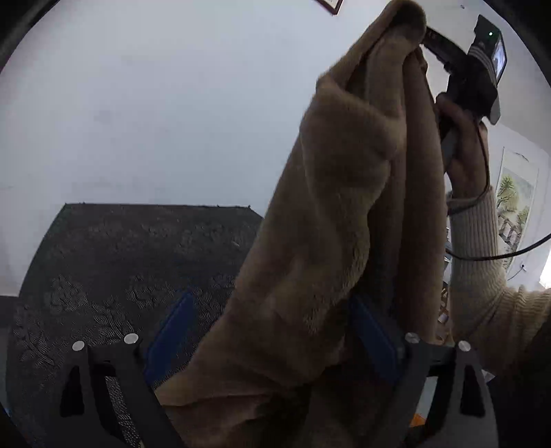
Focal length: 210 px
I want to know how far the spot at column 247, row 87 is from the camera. roughly 651 mm
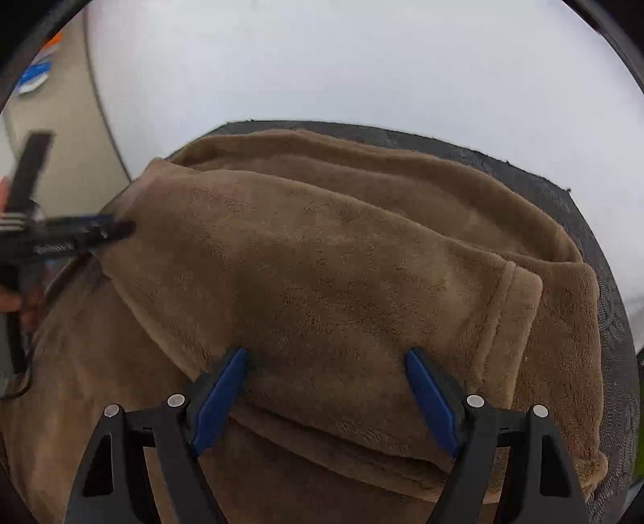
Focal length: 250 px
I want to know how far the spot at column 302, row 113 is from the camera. roughly 415 mm
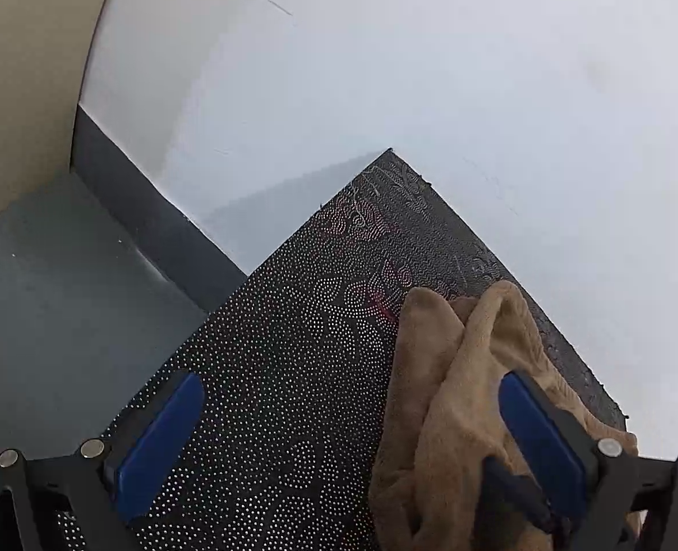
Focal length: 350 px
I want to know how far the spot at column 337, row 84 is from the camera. roughly 479 mm
